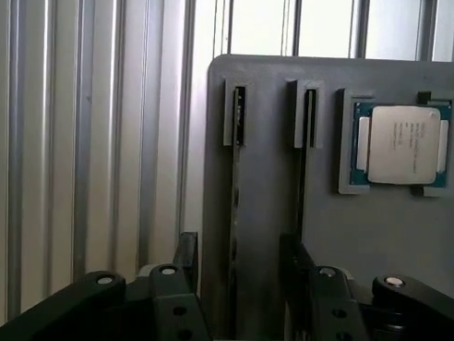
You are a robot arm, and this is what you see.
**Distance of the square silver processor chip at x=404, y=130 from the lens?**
Around 7.6in

